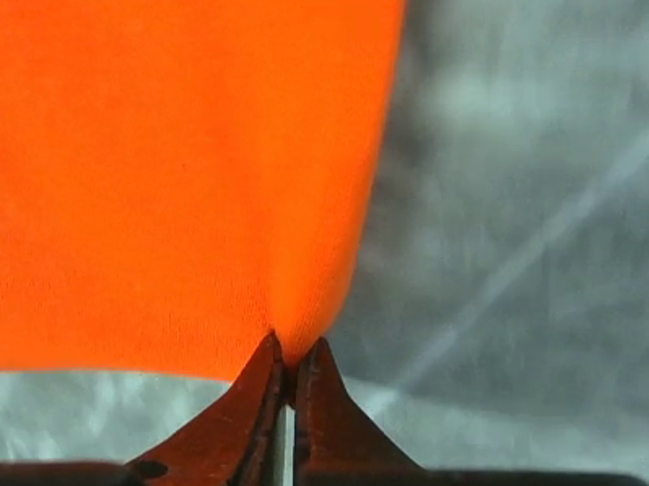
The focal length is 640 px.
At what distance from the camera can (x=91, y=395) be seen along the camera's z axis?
17.8 centimetres

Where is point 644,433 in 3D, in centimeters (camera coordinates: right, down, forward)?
(7.2, 4.3, 14.2)

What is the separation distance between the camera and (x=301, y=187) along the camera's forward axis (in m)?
0.126

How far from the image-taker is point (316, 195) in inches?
4.98

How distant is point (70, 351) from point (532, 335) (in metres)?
0.113

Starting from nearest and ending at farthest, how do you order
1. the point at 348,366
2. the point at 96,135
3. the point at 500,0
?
the point at 500,0 → the point at 96,135 → the point at 348,366

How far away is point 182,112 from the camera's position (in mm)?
123

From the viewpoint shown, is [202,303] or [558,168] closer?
[558,168]

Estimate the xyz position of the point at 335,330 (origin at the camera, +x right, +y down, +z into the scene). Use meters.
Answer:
(0.003, 0.020, 0.146)

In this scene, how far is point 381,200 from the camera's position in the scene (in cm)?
12.6

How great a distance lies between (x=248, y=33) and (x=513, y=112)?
0.048 meters

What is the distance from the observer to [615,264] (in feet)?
0.402

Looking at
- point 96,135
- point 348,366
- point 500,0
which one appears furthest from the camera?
point 348,366

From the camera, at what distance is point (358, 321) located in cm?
14.3

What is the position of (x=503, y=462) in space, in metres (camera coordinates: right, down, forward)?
(0.045, 0.055, 0.157)

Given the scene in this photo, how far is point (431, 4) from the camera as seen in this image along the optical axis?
10.6 centimetres

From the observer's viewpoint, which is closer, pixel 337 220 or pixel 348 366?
pixel 337 220

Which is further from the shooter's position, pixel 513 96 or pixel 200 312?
pixel 200 312

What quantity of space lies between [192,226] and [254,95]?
0.033 metres

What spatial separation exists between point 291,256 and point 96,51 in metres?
0.054

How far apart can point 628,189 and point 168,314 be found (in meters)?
0.101

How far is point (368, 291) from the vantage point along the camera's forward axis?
138mm
